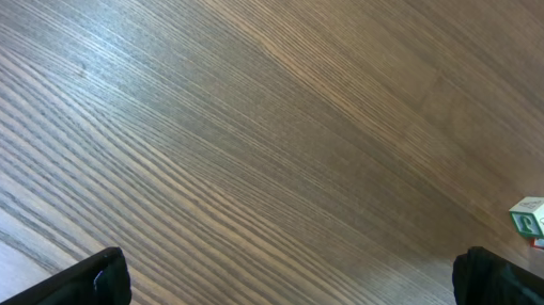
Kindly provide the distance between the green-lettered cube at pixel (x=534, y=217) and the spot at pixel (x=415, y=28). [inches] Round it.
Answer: 9
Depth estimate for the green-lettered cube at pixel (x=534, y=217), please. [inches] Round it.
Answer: 13
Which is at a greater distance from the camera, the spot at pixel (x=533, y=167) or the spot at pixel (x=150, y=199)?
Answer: spot at pixel (x=533, y=167)
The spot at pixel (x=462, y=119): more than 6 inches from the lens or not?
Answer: yes
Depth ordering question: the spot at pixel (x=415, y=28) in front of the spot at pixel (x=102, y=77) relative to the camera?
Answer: no
